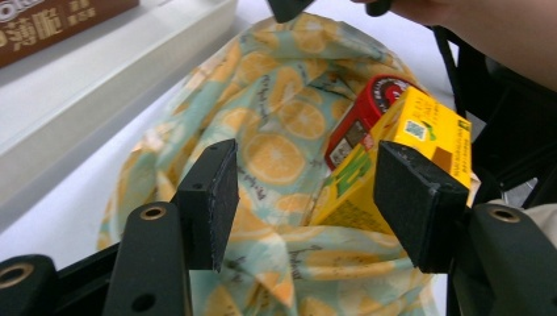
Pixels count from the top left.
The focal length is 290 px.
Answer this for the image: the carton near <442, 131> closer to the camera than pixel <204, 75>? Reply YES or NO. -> YES
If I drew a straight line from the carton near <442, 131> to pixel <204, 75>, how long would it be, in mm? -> I'd say 164 mm.
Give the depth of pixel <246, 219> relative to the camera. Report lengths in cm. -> Somewhere near 14.3 cm.
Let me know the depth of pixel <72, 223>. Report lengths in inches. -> 6.5 in or so.
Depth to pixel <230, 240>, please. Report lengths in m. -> Somewhere near 0.131 m.
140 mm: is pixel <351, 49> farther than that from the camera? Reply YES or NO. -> YES
